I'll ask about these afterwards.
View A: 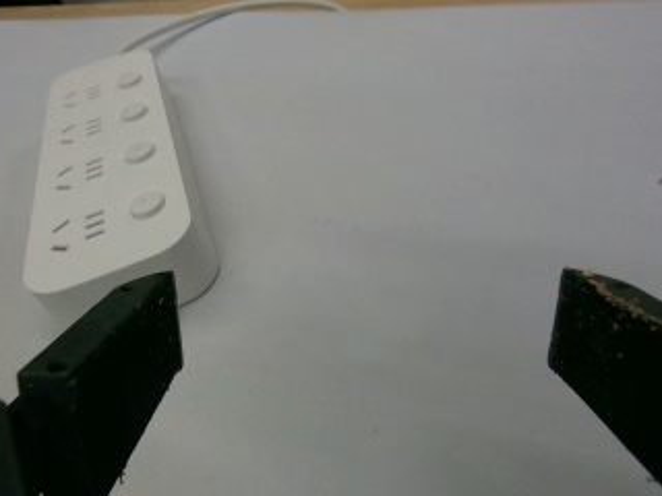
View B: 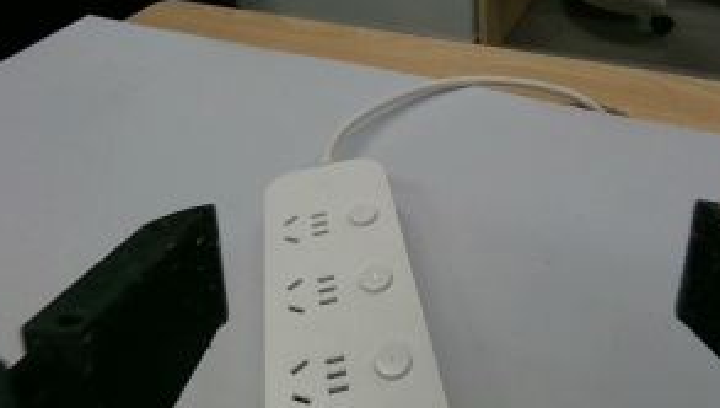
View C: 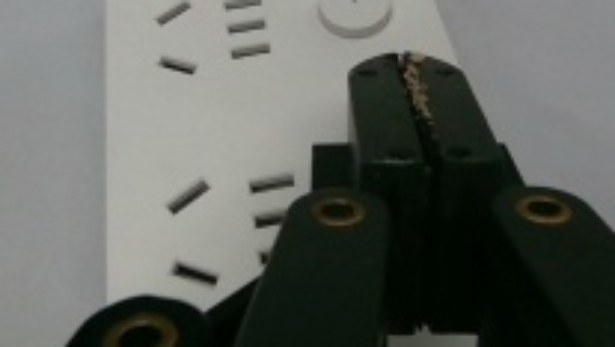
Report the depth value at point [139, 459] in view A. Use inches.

5.8

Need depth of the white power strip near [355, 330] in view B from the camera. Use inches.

8.8

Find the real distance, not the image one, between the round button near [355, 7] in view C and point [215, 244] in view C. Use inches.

2.2

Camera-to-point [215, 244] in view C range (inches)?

4.2

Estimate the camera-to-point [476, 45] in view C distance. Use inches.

6.4

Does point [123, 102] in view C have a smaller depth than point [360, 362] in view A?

Yes.

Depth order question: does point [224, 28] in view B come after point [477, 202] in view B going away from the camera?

Yes.

